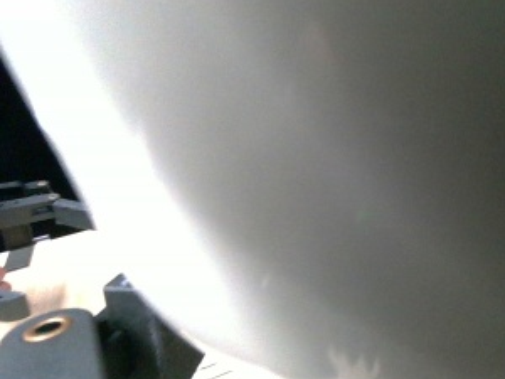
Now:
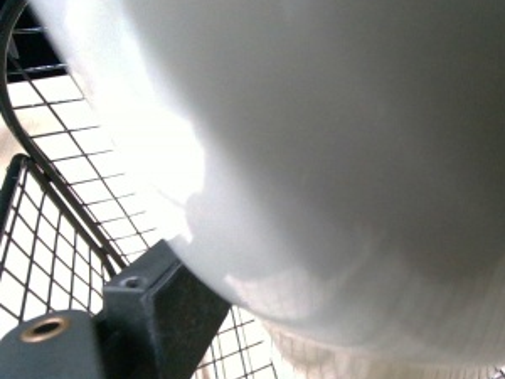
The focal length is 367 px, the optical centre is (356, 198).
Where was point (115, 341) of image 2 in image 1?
on the gripper
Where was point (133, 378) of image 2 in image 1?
on the gripper
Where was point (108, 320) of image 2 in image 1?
on the gripper
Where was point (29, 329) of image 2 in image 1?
on the gripper
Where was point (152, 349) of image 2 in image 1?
on the gripper
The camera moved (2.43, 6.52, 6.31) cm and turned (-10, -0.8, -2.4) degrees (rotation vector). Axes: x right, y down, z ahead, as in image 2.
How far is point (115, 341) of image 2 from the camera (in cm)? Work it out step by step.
In image 1: it moves with the camera, so can't triangulate
Depth: about 6.0 cm
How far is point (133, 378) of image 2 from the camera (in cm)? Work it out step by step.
In image 1: it moves with the camera, so can't triangulate
Depth: about 6.5 cm
